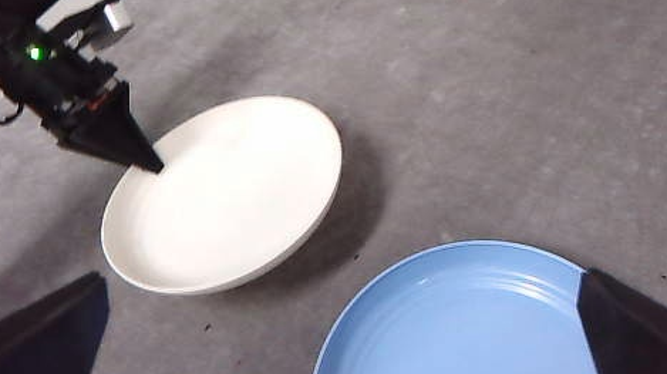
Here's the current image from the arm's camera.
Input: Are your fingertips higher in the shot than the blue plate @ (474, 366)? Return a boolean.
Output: true
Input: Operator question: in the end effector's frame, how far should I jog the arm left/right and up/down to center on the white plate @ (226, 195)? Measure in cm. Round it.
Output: 10 cm to the left, then 16 cm down
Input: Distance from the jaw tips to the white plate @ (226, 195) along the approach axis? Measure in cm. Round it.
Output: approx. 37 cm
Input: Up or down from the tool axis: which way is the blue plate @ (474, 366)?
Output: down
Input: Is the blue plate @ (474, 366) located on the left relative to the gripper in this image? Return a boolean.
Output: false
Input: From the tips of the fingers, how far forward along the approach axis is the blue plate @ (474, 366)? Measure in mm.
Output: approx. 208 mm
